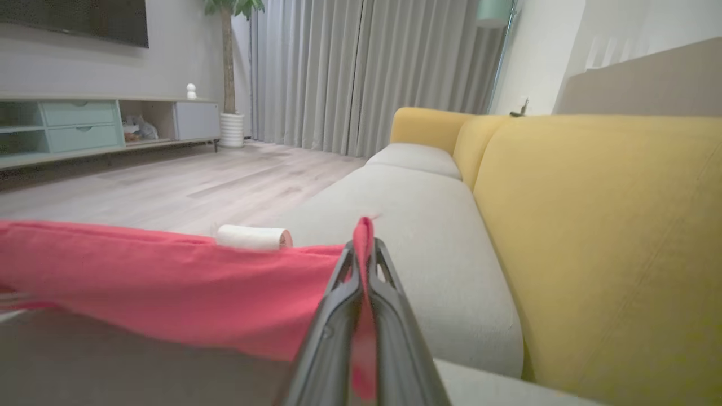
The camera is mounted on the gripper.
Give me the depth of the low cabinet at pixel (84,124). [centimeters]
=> 164.2 centimeters
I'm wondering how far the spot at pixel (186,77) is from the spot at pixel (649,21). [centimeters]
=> 336.8 centimeters
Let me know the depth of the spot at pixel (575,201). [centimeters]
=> 45.6 centimeters
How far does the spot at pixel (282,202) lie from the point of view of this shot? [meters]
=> 1.732 meters
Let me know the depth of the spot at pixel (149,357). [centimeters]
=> 24.9 centimeters
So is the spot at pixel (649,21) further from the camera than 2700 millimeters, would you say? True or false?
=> false
